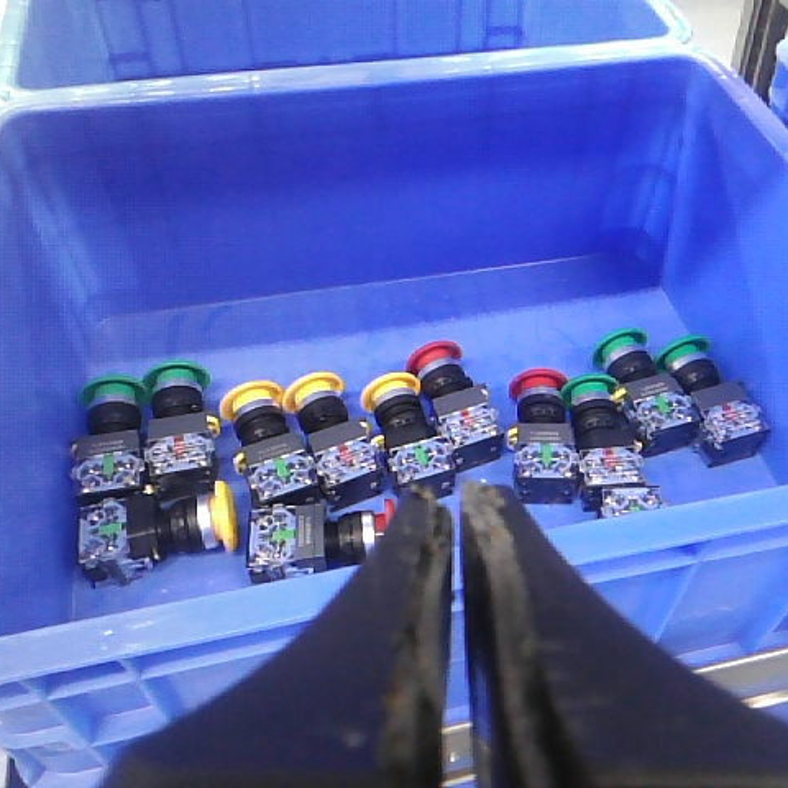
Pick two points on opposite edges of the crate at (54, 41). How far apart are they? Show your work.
Physical span ≈ 37.1 cm
Edge pixels: (0, 47), (621, 47)
Span in pixels = 621 - 0 = 621 px
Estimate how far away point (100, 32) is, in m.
0.692
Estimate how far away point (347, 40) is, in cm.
75.5
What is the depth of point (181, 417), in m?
0.454
